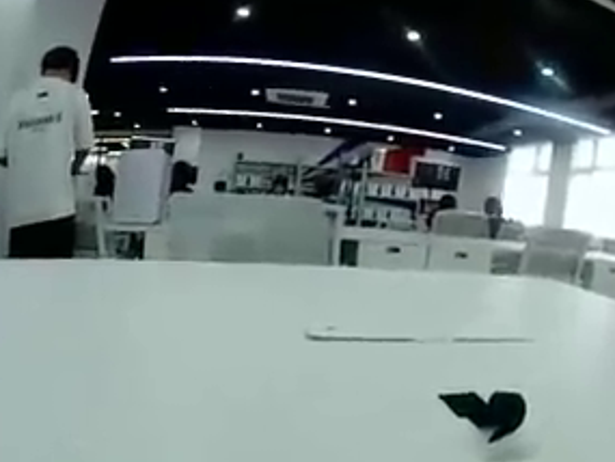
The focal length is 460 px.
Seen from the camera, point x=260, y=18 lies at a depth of 416.3 cm.
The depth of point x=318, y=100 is 592.3 cm.
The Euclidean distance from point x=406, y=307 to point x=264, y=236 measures 58.9 cm.
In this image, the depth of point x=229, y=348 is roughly 44.5 cm.
